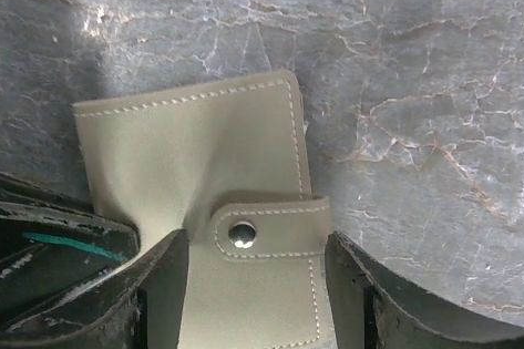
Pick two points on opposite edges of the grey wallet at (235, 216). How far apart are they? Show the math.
Actual size ≈ 6.8 cm
Edges: (140, 232), (327, 201)
Size in the image = √((327 − 140)² + (232 − 201)²) = 190 px
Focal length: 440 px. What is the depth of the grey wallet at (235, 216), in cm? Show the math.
Depth = focal length × actual size ÷ size in the image = 440 × 6.8 ÷ 190 = 15.7 cm
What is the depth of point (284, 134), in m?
0.149
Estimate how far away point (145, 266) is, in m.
0.112
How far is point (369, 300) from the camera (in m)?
0.092
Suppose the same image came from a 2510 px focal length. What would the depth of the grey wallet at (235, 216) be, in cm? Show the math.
Depth = focal length × actual size ÷ size in the image = 2510 × 6.8 ÷ 190 = 89.8 cm
